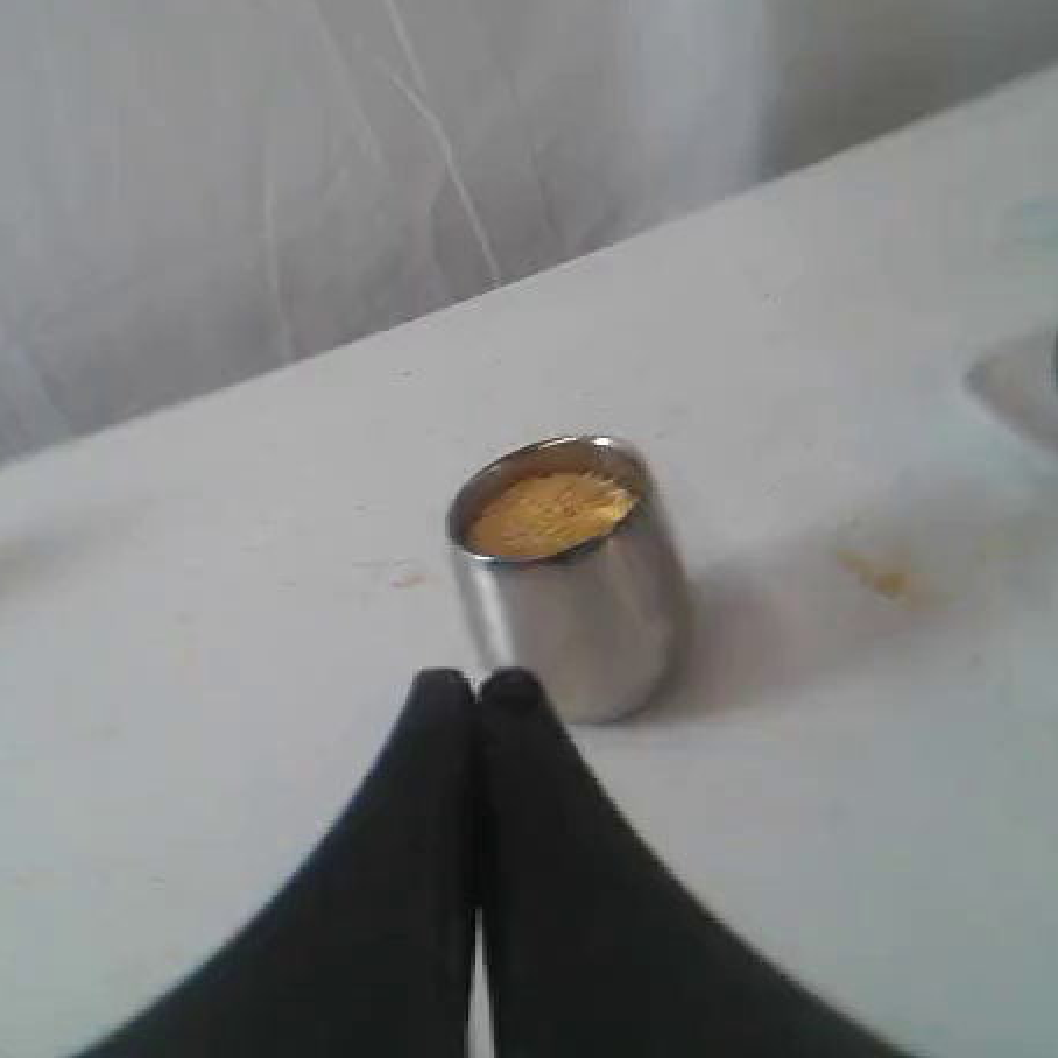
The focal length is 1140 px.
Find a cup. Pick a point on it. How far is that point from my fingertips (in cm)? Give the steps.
Where the fingertips would meet: at (476, 752), depth ≈ 12.0 cm
Cup: at (569, 579), depth ≈ 33.0 cm
Forward = object depth − fingertip depth = 33.0 − 12.0 = 21.0 cm
Right of the fingertips ≈ 3.0 cm
Down from the fingertips ≈ 0.6 cm
Straight-line distance = √(forward² + right² + down²) = √(21.0² + 3.0² + 0.6²) = 21.2 cm
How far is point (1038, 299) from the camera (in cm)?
49.6
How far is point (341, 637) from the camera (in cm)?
46.1
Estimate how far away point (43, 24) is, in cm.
68.8
